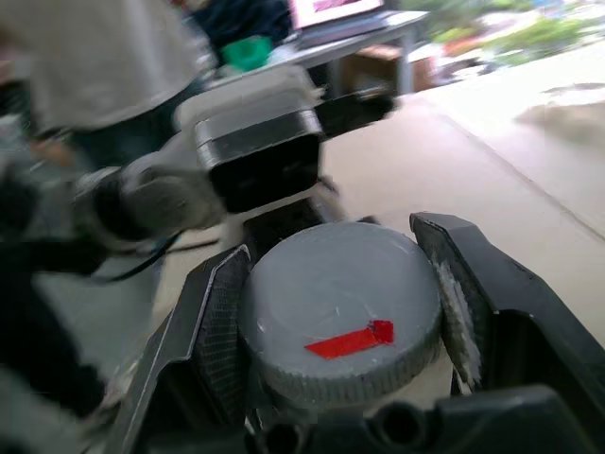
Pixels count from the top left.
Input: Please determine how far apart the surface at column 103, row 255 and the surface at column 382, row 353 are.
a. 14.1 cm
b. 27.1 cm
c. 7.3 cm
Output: b. 27.1 cm
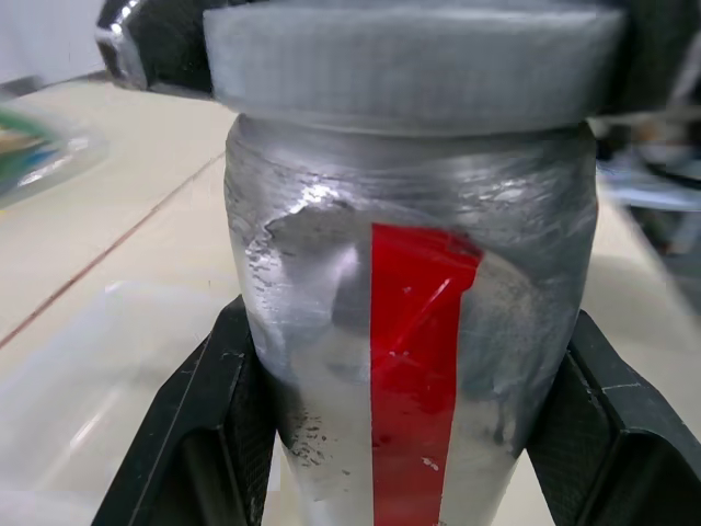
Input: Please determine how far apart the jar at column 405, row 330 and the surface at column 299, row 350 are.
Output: 1.6 cm
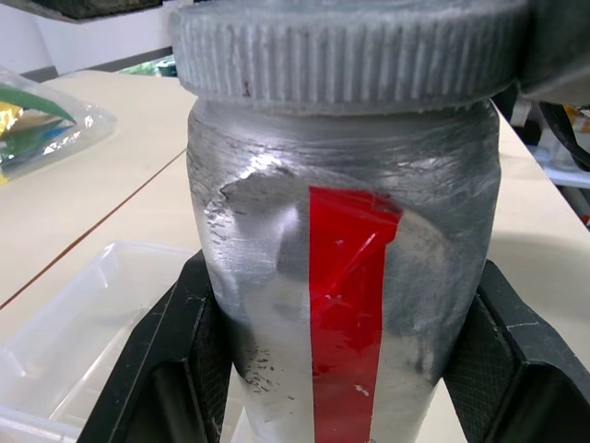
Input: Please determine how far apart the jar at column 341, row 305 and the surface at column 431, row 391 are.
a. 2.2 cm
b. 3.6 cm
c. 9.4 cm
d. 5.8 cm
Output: b. 3.6 cm
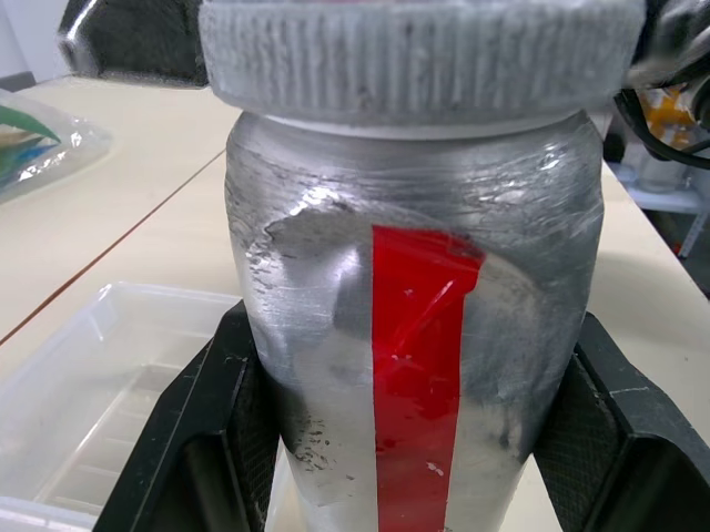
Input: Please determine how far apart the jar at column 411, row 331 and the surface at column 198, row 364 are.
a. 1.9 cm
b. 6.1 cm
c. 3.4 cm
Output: c. 3.4 cm
